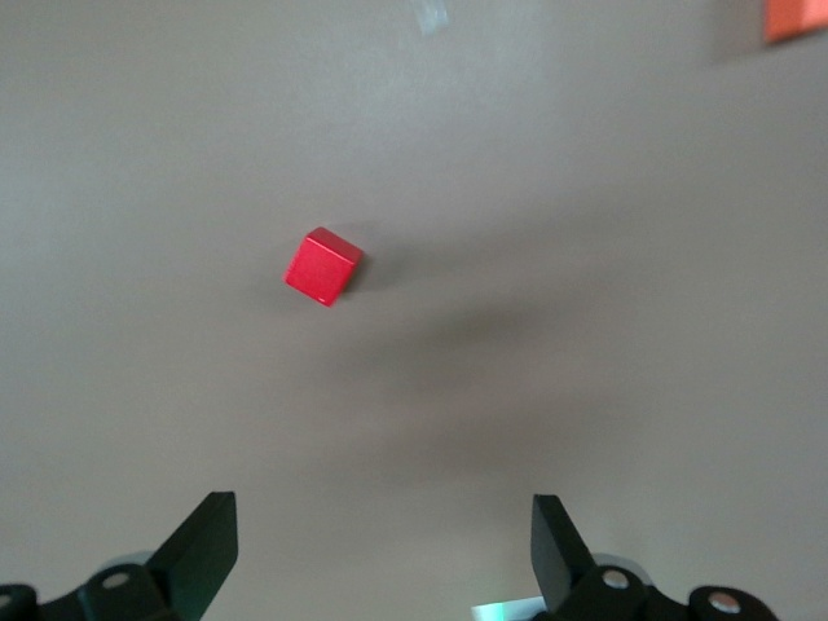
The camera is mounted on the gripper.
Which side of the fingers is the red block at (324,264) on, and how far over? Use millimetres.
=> 69 mm left, more or less.
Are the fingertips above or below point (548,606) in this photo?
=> The fingertips appear above point (548,606) in the photo.
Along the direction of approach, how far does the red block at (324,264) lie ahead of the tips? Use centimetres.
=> 26.6 cm ahead.
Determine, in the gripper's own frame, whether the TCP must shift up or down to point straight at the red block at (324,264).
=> It's up.
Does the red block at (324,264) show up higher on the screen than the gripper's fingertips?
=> Yes.
